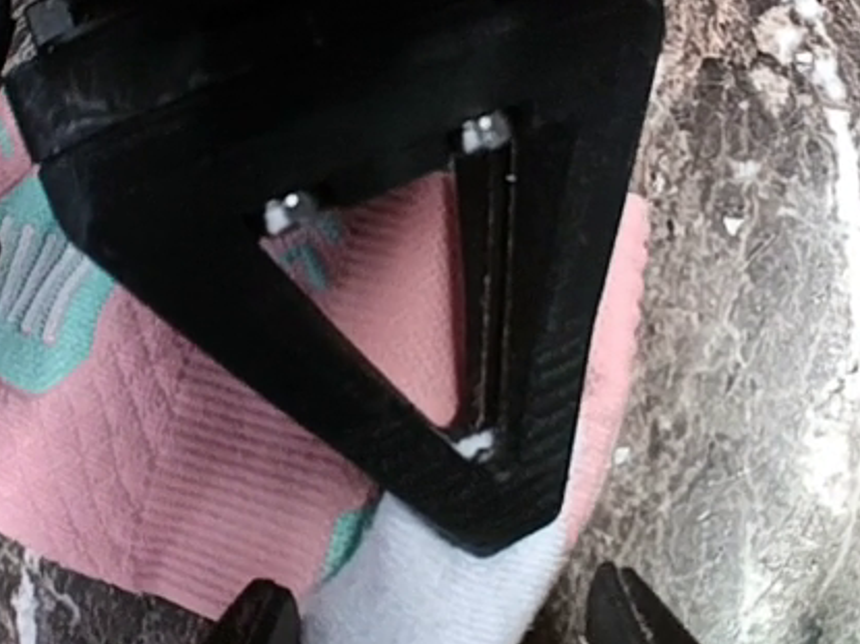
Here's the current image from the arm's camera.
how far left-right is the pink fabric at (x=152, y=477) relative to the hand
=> 5.2cm to the left.
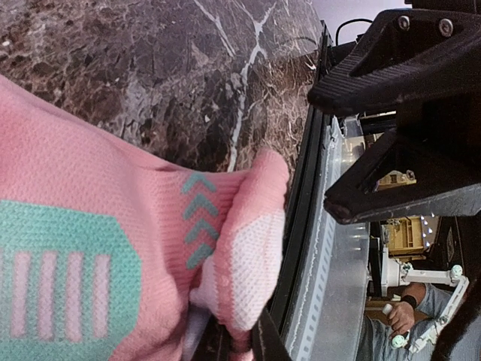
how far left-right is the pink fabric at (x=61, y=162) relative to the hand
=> 4.6cm to the left.
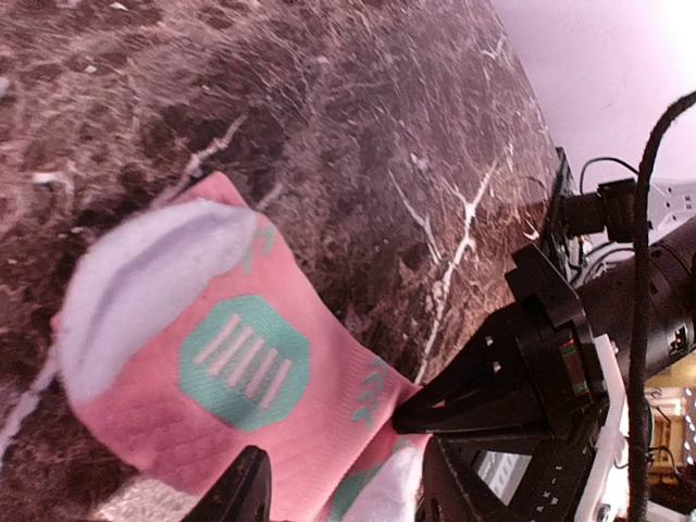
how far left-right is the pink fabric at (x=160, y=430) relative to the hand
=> 6.0cm to the left.
